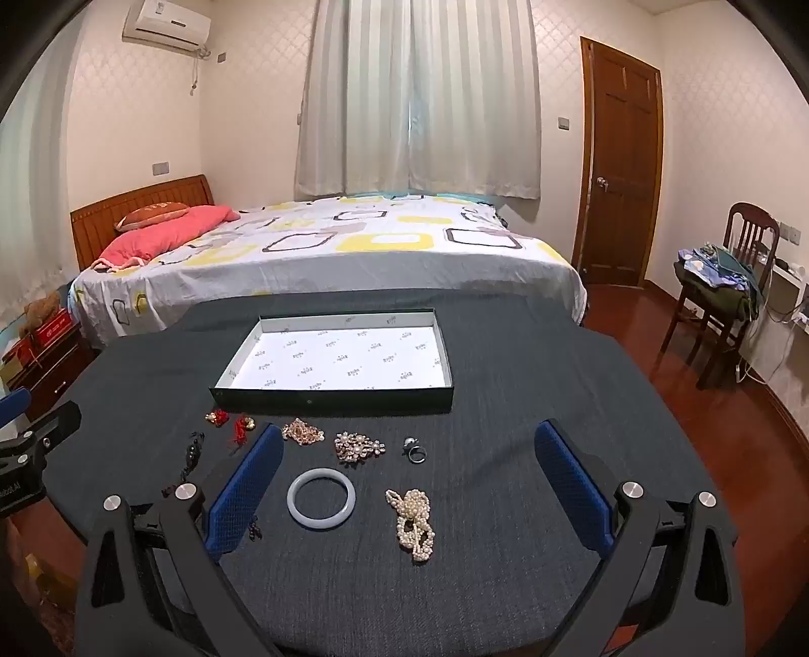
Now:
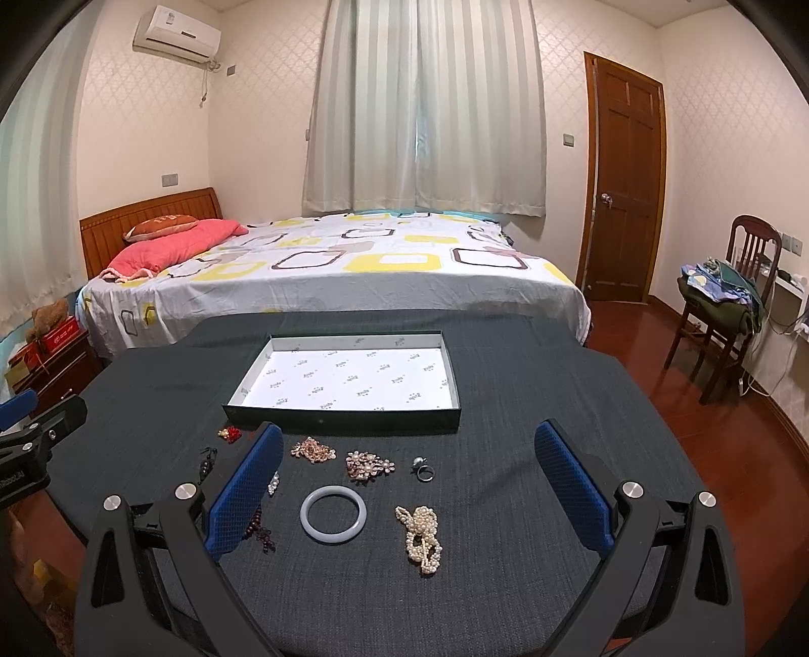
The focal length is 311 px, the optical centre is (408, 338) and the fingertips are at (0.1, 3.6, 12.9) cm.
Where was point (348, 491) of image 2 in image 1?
[336, 474]
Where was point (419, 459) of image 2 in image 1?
[411, 440]
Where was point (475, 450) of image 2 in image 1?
[469, 429]
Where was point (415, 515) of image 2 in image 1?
[406, 498]
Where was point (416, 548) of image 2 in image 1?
[408, 534]
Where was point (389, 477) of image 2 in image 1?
[379, 459]
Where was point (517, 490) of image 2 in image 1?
[514, 471]
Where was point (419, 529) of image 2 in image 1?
[411, 514]
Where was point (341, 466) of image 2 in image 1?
[329, 448]
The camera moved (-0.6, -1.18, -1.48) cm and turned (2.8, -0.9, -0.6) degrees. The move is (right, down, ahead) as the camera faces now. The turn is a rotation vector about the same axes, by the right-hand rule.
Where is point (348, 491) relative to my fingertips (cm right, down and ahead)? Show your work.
In image 1: (336, 474)
Lens distortion: significant, but it mostly cancels in the depth
With the camera's turn undone = (336, 474) rotated by (-2.8, 0.9, 0.6) degrees = (338, 491)
Disparity in x = 338 - 348 = -10 px
Pixels from centre = 338 - 408 = -70 px
Depth = (focal length * move right - pixels from centre * move ahead) / disparity = (311 * (-0.6) - (-70) * (-1.48)) / (-10) = (-186.6 - 103.6) / (-10) = -290.2 / (-10) = 29.0 cm
Right of the camera: about -6.3 cm
Down from the camera: about 15.8 cm
From the fingertips = (right, down, depth) - fingertips = (-6.3, 15.8, 29.0) - (0.1, 3.6, 12.9) = (-6.4, 12.2, 16.1) cm
Between the fingers? no
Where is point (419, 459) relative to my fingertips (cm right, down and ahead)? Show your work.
In image 1: (411, 440)
Lens distortion: small
With the camera's turn undone = (411, 440) rotated by (-2.8, 0.9, 0.6) degrees = (415, 457)
Disparity in x = 415 - 419 = -4 px, too small to triangulate
Depth: about 33.2 cm
Right of the camera: about 1.2 cm
Down from the camera: about 13.6 cm
From the fingertips = (right, down, depth) - fingertips = (1.2, 13.6, 33.2) - (0.1, 3.6, 12.9) = (1.1, 10.0, 20.3) cm
Between the fingers? no
